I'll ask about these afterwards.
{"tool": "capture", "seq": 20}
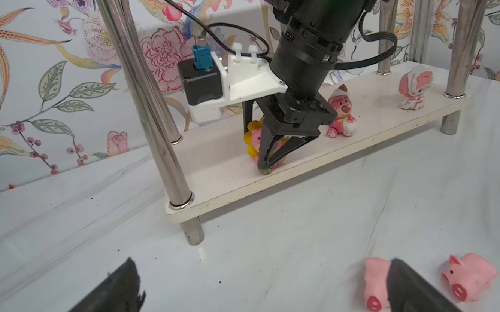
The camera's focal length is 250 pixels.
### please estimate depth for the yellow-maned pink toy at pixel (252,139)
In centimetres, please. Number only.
31.4

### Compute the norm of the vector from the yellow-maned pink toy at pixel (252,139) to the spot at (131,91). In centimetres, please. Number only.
14.3

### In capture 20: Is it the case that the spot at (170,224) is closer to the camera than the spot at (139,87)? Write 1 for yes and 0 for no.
0

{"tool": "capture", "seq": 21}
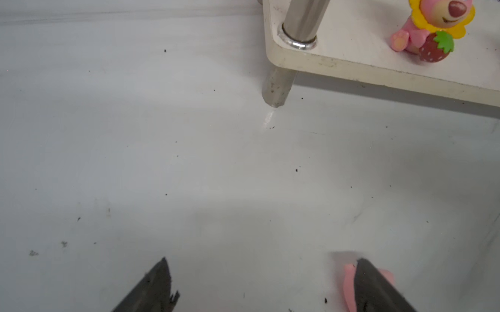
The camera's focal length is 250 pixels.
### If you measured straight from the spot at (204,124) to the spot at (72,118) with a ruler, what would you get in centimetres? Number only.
9.2

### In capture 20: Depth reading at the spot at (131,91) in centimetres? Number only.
23.3

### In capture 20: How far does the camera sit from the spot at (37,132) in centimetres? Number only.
56.6

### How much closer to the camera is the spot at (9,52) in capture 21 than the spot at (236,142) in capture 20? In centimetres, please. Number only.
20.7

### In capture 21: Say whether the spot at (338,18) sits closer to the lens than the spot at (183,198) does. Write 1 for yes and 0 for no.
0

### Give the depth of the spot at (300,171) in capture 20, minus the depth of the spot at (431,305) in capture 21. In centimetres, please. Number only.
16.2

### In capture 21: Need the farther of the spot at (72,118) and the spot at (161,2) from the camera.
spot at (161,2)

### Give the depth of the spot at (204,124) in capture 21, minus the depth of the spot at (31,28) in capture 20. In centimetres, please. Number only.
-28.0

